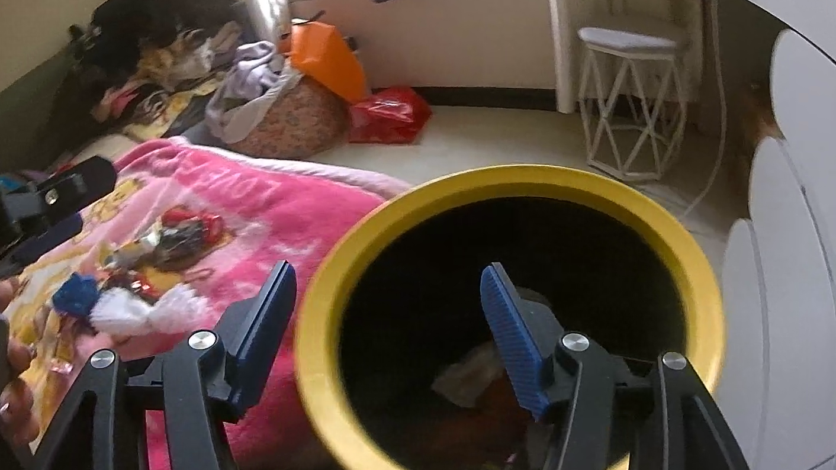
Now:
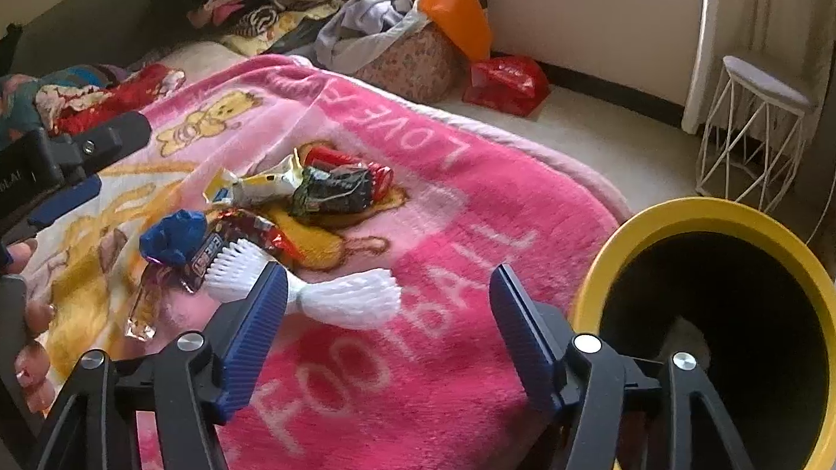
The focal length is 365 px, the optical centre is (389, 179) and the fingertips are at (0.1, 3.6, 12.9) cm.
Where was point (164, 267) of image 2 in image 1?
[71, 318]
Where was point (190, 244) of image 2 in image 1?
[86, 299]
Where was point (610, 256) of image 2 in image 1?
[351, 245]
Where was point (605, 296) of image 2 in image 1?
[340, 278]
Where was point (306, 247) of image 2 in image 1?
[161, 286]
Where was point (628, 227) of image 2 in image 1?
[375, 216]
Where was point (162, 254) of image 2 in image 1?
[68, 307]
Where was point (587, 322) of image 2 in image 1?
[316, 302]
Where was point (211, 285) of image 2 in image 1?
[94, 320]
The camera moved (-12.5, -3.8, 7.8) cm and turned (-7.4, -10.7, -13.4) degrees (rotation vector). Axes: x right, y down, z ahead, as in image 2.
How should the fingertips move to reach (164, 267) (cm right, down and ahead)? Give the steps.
In image 1: (71, 318)
Lens distortion: too large to triangulate
Estimated depth ≈ 25.4 cm
Right of the camera ≈ -18.7 cm
Down from the camera ≈ 7.4 cm
Offset = (right, down, depth) - fingertips = (-18.7, 7.4, 25.4) - (0.1, 3.6, 12.9) = (-18.8, 3.8, 12.5) cm
Between the fingers? no
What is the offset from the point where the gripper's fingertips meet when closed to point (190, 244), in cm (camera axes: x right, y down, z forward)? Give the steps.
In image 1: (86, 299)
Lens distortion: too large to triangulate
Estimated depth ≈ 27.5 cm
Right of the camera ≈ -17.0 cm
Down from the camera ≈ 5.6 cm
Offset = (right, down, depth) - fingertips = (-17.0, 5.6, 27.5) - (0.1, 3.6, 12.9) = (-17.1, 2.0, 14.6) cm
Between the fingers? no
